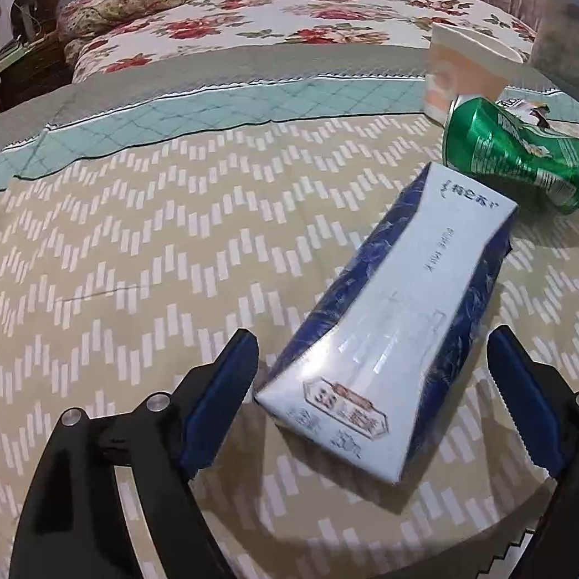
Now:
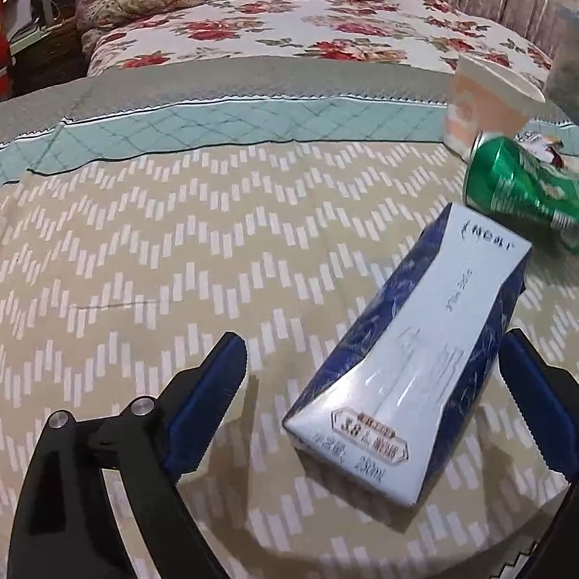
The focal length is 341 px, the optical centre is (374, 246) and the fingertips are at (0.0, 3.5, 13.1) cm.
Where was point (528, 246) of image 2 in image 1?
[513, 205]
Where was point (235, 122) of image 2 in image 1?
[213, 110]
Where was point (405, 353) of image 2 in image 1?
[381, 318]
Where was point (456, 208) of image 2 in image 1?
[435, 167]
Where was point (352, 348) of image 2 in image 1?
[324, 314]
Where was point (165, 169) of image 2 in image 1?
[145, 160]
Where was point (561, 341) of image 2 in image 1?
[556, 302]
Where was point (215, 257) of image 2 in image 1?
[193, 239]
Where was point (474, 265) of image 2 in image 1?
[455, 224]
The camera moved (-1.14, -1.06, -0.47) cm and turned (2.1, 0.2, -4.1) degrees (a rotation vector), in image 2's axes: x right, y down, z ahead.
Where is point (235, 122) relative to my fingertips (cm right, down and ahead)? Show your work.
Match in image 1: (213, 110)
Lens distortion: too large to triangulate
Estimated depth: about 25.1 cm
Right of the camera: about -11.5 cm
Down from the camera: about -10.2 cm
Offset = (right, down, depth) - fingertips = (-11.5, -10.2, 25.1) - (0.0, 3.5, 13.1) = (-11.5, -13.7, 12.0) cm
If I closed now, would that point be between the fingertips? no
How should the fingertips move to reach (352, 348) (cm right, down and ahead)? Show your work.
Match in image 1: (324, 314)
Lens distortion: small
Without the rotation = (324, 314) rotated by (-2.1, -0.2, 4.1) degrees = (317, 323)
Shift in x = 317 - 352 = -35 px
Pixels from centre = 317 - 374 = -57 px
Depth = (focal length * move right - pixels from centre * move ahead) / shift = (341 * (-1.14) - (-57) * (-0.47)) / (-35) = (-388.74 - 26.79) / (-35) = -415.53 / (-35) = 11.9 cm
Right of the camera = (x - centre x) * depth / focal length = (352 - 374) * 11.9 / 341 = -0.8 cm
Down from the camera = (y - centre y) * depth / focal length = (348 - 246) * 11.9 / 341 = 3.6 cm
Offset = (right, down, depth) - fingertips = (-0.8, 3.6, 11.9) - (0.0, 3.5, 13.1) = (-0.8, 0.1, -1.2) cm
If I closed now, would that point be between the fingertips? yes
